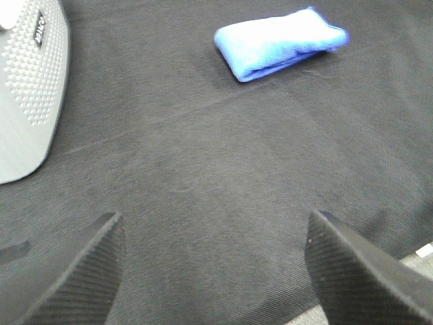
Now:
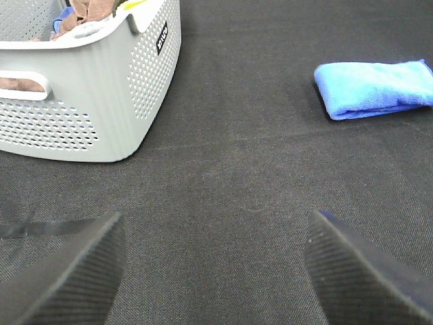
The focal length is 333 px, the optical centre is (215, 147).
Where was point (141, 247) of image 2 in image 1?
hidden
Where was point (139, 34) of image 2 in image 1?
[6, 31]
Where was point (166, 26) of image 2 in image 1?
[40, 15]
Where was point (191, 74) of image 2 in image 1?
[87, 63]
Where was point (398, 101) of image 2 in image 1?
[296, 51]
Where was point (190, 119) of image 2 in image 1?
[97, 112]
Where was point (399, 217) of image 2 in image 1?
[317, 160]
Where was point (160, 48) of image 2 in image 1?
[39, 42]
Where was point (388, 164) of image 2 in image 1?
[298, 113]
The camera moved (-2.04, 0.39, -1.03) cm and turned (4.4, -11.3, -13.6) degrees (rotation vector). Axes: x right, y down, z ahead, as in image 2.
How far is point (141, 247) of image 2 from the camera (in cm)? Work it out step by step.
In image 1: hidden, so can't triangulate
Estimated depth ≈ 37.3 cm
